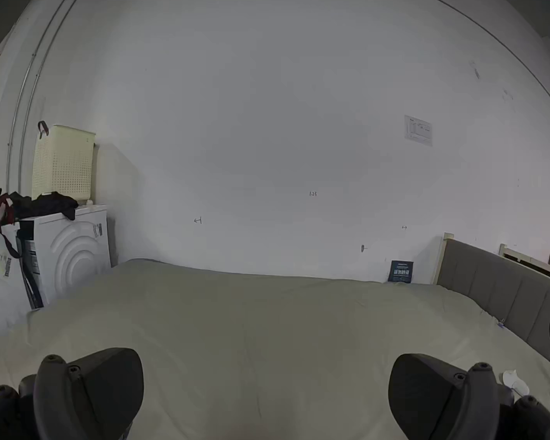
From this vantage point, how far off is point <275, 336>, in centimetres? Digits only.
62.1
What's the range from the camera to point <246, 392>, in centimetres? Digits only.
38.5
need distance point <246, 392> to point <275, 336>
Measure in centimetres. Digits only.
24.6
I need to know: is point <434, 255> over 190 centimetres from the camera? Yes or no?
No.
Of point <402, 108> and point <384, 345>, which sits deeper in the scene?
point <402, 108>
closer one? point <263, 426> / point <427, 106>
point <263, 426>
